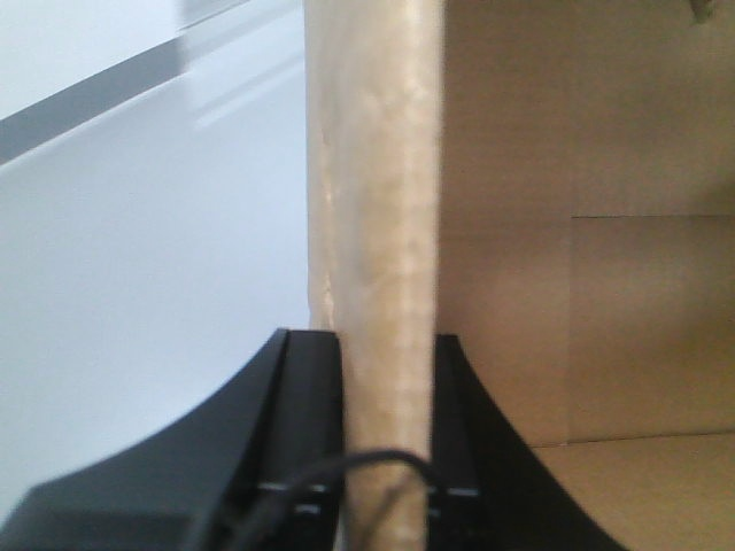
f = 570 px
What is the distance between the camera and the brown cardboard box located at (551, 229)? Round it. Its depth is about 33 cm.
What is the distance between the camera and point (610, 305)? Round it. Its depth is about 33 cm.
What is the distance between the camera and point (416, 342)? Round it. Its depth is about 8 cm.
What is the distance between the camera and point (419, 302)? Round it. Its depth is about 8 cm.
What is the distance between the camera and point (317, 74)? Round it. Its depth is about 17 cm.
